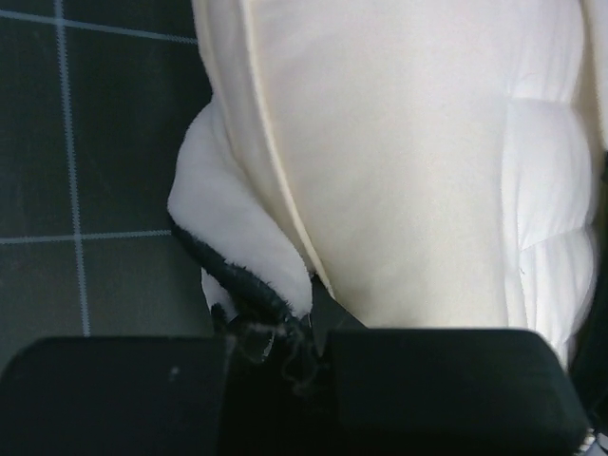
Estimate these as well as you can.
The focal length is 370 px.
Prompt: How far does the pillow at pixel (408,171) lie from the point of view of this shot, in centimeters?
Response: Approximately 14.5 cm.

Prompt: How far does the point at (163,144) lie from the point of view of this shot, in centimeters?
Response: Approximately 21.1 cm.

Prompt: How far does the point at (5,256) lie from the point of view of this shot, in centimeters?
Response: Approximately 19.1 cm.

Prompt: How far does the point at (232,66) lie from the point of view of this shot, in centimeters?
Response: Approximately 11.8 cm.

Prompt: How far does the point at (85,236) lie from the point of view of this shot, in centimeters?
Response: Approximately 20.4 cm.

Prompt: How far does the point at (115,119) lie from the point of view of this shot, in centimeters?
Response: Approximately 19.9 cm.

